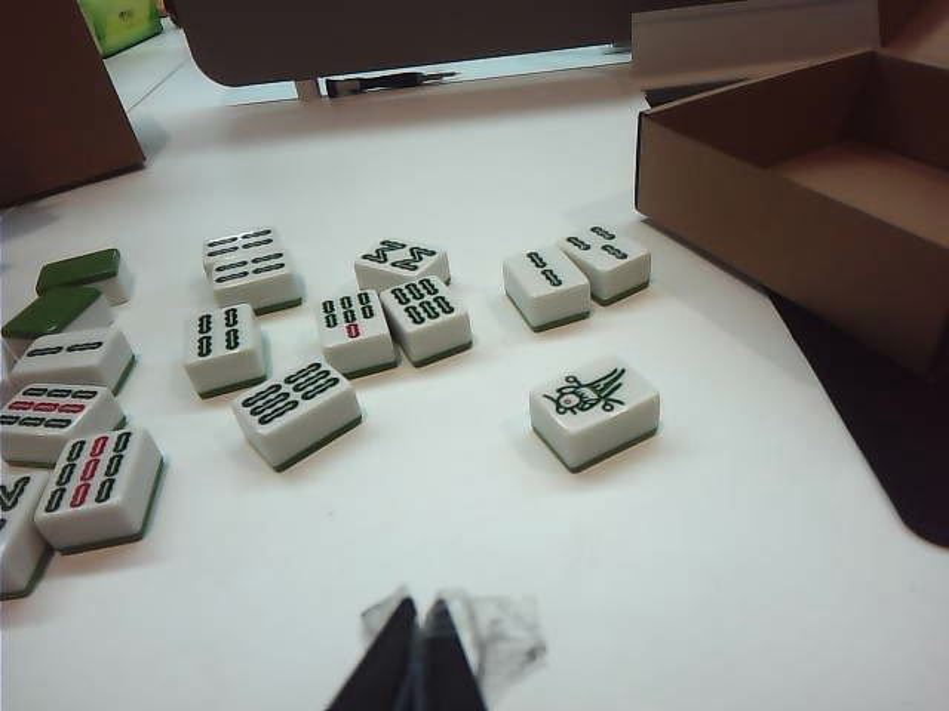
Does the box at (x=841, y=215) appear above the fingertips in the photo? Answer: Yes
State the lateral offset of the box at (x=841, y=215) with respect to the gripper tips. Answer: Right 0.155 m
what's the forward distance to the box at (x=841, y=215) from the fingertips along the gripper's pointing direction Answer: Approx. 0.212 m
